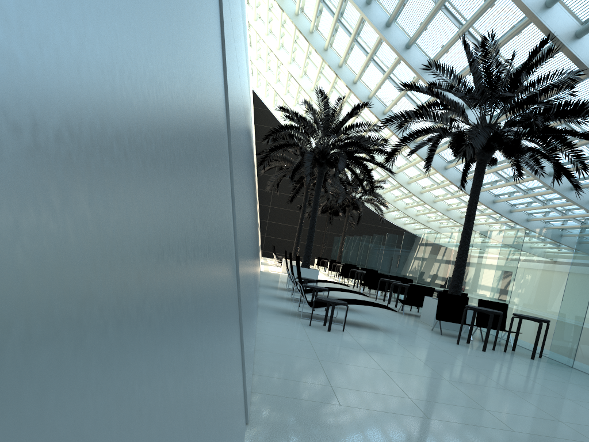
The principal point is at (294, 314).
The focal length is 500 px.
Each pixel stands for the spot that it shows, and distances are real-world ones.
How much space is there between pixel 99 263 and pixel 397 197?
36.8m

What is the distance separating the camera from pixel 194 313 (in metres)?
1.35

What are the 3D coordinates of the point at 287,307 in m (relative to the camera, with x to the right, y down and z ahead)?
(-0.15, -0.15, 10.81)

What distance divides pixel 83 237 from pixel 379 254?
85.1 ft

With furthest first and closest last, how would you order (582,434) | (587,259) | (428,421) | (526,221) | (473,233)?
1. (526,221)
2. (473,233)
3. (587,259)
4. (582,434)
5. (428,421)

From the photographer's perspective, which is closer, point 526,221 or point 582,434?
point 582,434

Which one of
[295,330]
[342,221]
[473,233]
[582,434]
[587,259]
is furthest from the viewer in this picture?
[342,221]

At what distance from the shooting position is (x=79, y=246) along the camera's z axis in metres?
0.53

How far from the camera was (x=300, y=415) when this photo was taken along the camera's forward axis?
4.00 meters

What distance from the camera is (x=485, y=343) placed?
30.8ft

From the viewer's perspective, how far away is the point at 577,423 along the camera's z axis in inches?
208

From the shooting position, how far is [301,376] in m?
5.24

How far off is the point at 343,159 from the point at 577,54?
679cm

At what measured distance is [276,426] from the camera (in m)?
3.68

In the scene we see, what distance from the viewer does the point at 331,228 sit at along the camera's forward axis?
4221cm

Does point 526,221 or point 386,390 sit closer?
point 386,390

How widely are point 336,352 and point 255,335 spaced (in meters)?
1.16

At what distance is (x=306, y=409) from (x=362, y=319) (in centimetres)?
712

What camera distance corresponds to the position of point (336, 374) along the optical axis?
5.59 m

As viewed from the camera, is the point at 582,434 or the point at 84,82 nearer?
the point at 84,82

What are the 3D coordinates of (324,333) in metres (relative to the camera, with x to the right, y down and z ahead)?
(0.50, 0.31, 8.25)

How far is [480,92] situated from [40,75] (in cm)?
1173

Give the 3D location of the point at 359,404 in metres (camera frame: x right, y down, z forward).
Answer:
(0.59, 0.82, 4.60)
